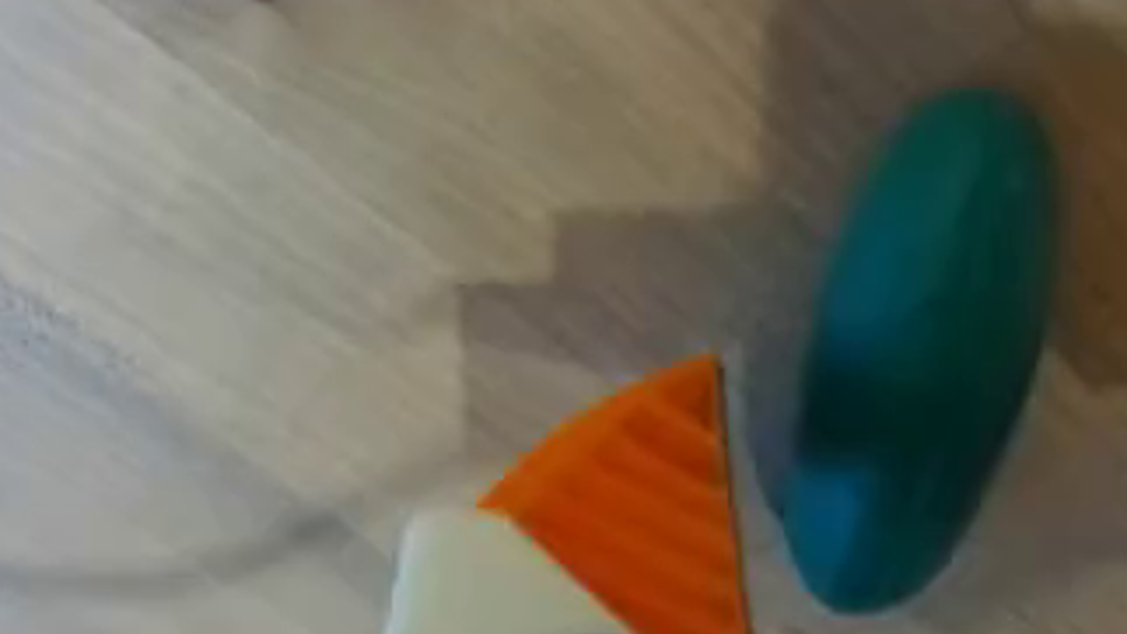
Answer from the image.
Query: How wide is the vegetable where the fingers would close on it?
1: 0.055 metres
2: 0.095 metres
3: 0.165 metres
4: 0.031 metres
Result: 4: 0.031 metres
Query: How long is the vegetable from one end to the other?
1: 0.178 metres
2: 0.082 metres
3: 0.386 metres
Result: 2: 0.082 metres
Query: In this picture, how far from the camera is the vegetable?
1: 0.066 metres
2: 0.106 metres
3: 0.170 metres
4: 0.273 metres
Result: 3: 0.170 metres
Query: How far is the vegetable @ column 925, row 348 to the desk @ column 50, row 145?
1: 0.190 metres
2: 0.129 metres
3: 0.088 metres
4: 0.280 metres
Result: 2: 0.129 metres
